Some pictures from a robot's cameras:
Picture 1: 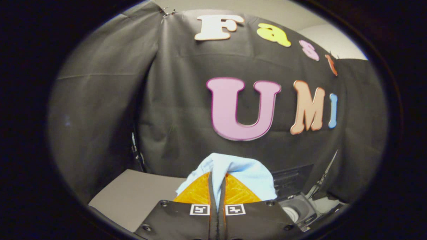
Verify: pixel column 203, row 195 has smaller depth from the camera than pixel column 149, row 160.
Yes.
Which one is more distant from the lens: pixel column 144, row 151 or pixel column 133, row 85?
Pixel column 144, row 151.
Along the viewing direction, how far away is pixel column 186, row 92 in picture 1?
About 46.5 cm.
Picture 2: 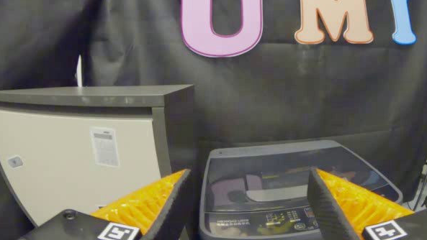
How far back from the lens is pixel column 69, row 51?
About 59.5 cm.
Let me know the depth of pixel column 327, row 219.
About 9.7 cm.
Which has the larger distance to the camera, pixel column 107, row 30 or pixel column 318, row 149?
Pixel column 107, row 30.
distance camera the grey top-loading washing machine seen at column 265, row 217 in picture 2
About 36.3 cm.
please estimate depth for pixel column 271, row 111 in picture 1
About 45.6 cm.
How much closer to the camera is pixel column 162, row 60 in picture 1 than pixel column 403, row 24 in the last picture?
21.4 cm.
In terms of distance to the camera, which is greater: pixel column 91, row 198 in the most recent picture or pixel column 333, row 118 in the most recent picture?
Pixel column 333, row 118 in the most recent picture.
